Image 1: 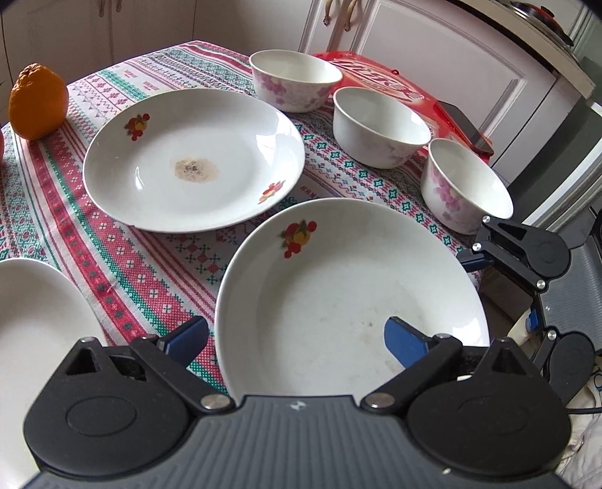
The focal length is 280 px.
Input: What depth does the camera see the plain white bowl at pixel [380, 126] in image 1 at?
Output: 29.1 cm
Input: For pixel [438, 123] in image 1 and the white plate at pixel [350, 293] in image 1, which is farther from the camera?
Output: pixel [438, 123] in image 1
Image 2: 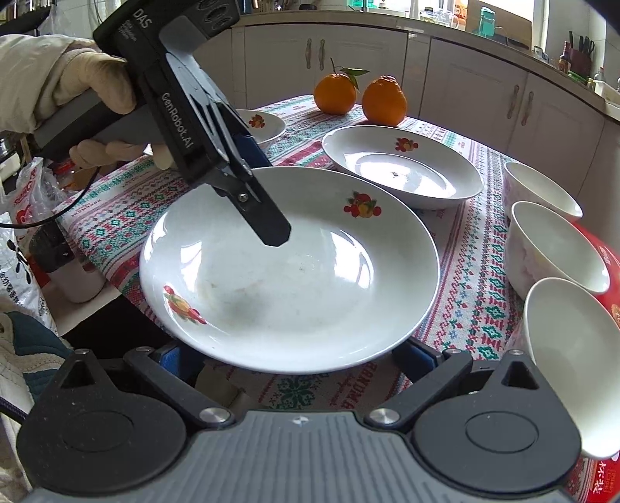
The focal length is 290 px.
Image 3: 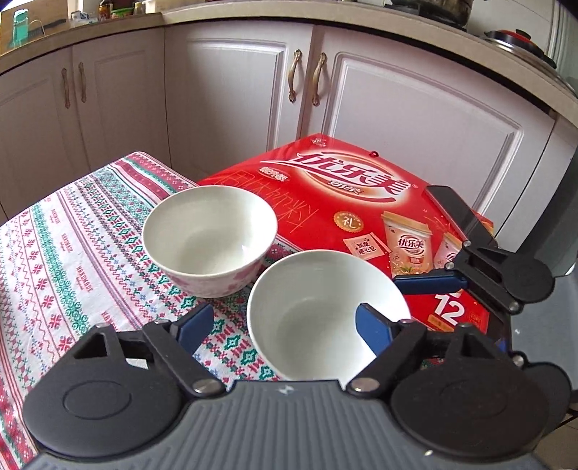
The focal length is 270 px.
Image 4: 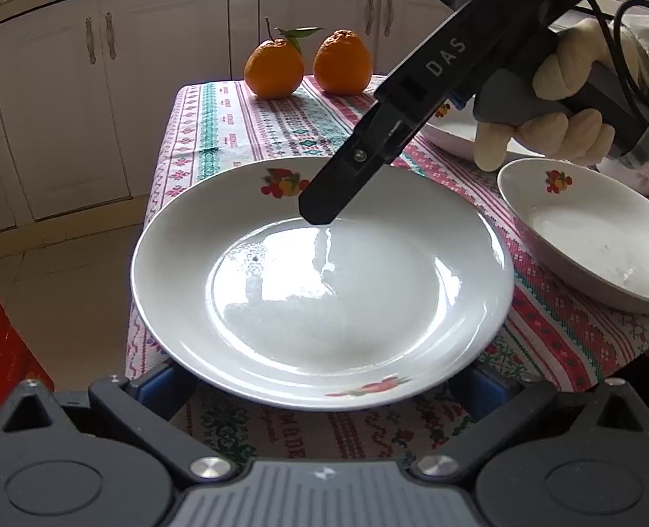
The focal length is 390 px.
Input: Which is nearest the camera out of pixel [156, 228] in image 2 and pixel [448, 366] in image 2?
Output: pixel [448, 366] in image 2
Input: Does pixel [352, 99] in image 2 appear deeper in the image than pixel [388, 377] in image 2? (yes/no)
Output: yes
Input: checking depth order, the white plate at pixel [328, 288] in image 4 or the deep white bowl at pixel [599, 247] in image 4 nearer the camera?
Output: the white plate
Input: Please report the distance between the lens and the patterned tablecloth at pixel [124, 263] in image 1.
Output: 16.3 cm
